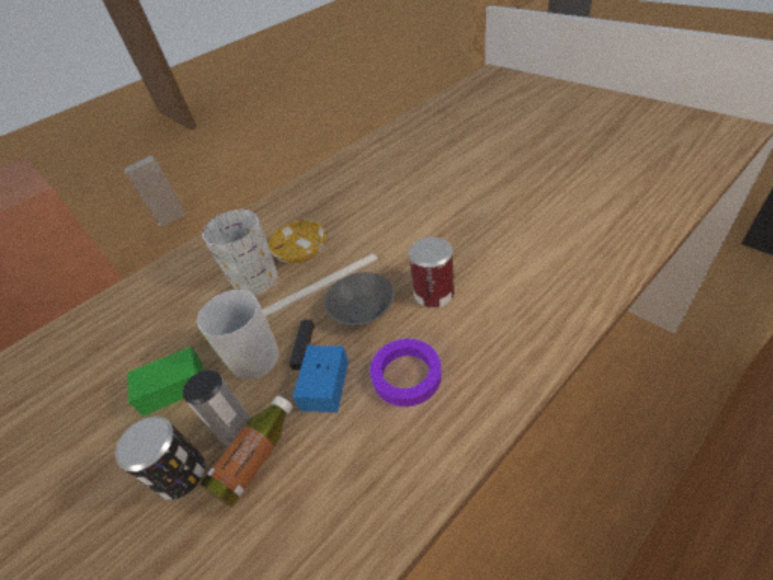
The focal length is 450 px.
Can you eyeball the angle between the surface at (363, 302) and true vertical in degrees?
88 deg
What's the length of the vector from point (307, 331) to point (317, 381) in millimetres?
130 mm
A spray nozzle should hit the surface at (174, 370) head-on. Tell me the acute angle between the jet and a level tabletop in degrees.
90 deg
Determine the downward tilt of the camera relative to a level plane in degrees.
46 deg
